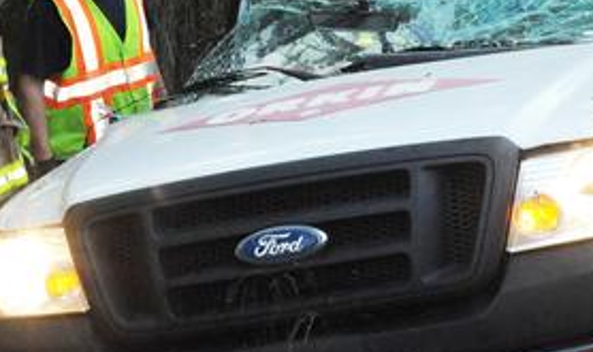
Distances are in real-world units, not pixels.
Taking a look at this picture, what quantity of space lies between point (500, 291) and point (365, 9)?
6.25ft

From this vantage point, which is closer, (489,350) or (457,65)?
(489,350)

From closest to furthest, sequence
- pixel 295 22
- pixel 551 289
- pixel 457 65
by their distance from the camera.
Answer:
pixel 551 289 → pixel 457 65 → pixel 295 22

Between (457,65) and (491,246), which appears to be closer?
(491,246)

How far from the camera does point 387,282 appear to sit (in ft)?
13.8

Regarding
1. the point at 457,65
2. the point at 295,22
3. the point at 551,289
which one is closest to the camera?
the point at 551,289

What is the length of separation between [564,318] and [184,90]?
2027 mm

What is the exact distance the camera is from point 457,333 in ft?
13.5

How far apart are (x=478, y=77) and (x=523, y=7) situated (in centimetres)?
100

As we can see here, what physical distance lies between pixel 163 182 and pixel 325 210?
0.43m

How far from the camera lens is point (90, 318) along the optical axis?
4420mm

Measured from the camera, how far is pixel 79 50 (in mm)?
6786

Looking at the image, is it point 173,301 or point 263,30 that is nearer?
point 173,301

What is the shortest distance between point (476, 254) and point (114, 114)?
8.05 ft

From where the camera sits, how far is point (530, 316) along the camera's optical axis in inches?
161

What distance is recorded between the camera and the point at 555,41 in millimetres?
5294

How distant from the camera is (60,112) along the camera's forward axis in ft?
22.6

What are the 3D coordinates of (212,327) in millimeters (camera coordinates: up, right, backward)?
(-369, -205, -4298)

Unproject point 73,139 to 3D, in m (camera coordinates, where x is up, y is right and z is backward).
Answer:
(0.14, -0.87, -6.89)

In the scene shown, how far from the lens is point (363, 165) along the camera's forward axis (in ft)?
13.7

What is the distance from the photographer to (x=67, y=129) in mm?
6879

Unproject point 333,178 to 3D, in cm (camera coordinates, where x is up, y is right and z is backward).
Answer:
(-1, 9, -421)

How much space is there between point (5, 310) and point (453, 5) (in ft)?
6.30
